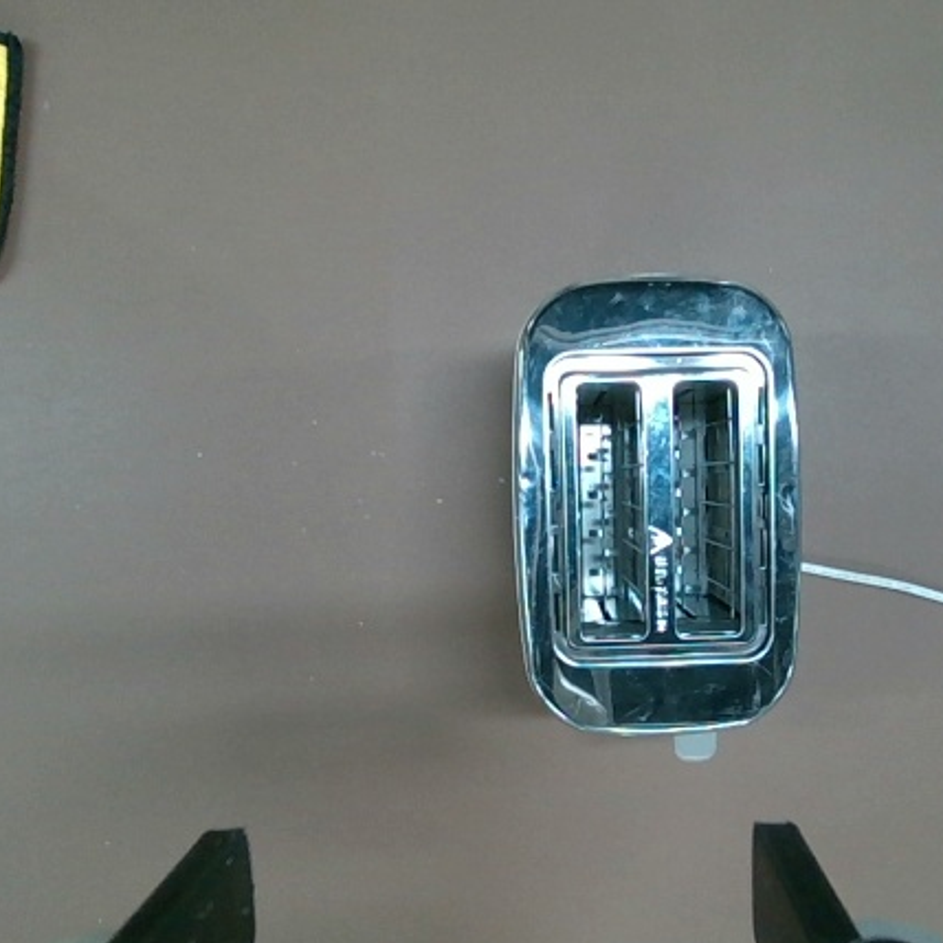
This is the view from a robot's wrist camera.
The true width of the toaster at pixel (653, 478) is 15.3 cm.
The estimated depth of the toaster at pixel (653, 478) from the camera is 46.2 cm.
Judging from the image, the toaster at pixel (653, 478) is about 24.5 cm long.
